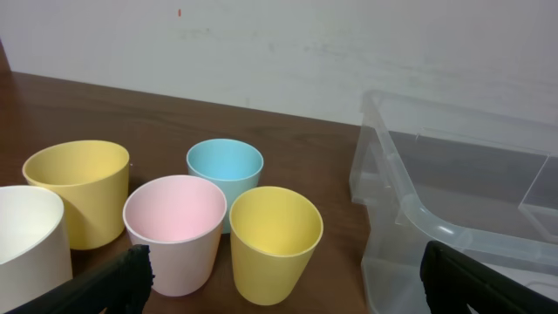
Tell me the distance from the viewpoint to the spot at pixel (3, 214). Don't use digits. two hundred fourteen millimetres
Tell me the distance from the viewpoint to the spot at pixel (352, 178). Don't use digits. four hundred thirteen millimetres
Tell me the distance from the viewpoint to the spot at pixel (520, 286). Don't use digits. sixty-three millimetres
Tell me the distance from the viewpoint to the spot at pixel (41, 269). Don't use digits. one hundred eighty millimetres
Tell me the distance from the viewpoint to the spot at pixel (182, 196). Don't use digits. two hundred fifty-six millimetres
